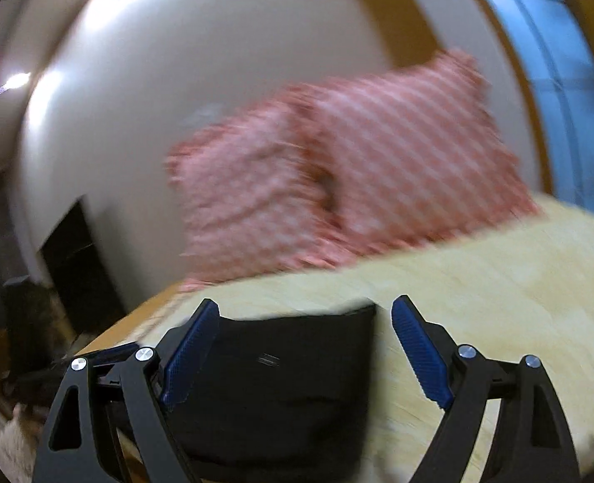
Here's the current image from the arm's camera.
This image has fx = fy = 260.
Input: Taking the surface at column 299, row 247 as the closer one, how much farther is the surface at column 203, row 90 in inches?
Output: Roughly 4.2 in farther from the camera.
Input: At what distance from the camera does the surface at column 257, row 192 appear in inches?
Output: It's roughly 24.4 in from the lens.
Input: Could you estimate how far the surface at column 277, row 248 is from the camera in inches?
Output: Around 23.9 in.
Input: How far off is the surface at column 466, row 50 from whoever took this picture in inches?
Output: It's roughly 16.8 in from the lens.
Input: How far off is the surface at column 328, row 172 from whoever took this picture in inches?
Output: Close to 24.8 in.
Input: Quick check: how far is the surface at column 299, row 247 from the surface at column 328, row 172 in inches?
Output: Best guess: 8.0 in.
